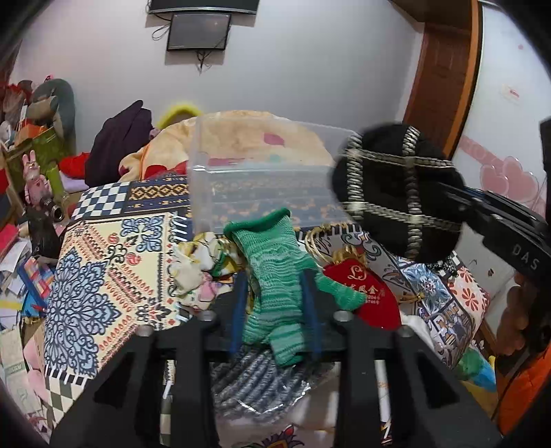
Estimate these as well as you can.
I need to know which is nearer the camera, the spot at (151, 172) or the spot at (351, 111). The spot at (151, 172).
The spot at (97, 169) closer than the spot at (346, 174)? No.
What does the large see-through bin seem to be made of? Clear plastic
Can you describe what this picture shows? A black gripper reaches over a patterned surface holding a clear plastic bin and a pile of cloth items, while another robot arm at the right is by a dark bundle with light bands, in a cluttered room.
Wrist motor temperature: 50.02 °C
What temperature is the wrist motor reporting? The wrist motor is reporting 50.02 °C.
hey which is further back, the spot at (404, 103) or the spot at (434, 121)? The spot at (404, 103).
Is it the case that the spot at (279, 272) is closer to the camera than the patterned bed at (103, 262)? Yes.
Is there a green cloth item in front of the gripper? Yes, a green cloth item lies in front of the gripper.
